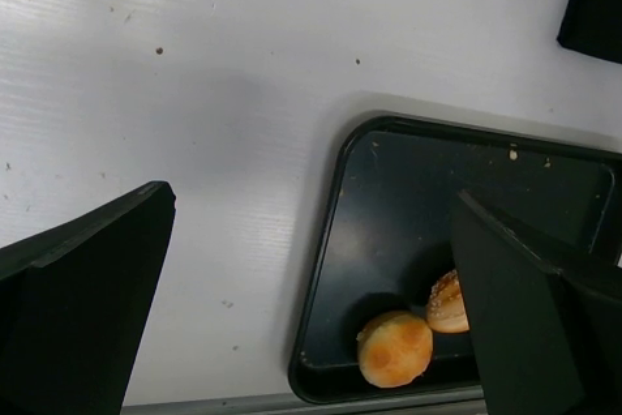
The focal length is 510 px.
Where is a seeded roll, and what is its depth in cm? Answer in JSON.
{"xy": [446, 303], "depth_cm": 41.8}
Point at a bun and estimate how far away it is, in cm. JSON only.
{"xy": [394, 347], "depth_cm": 40.8}
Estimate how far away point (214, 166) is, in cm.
34.2
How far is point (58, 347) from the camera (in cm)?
8.7
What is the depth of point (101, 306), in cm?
10.3
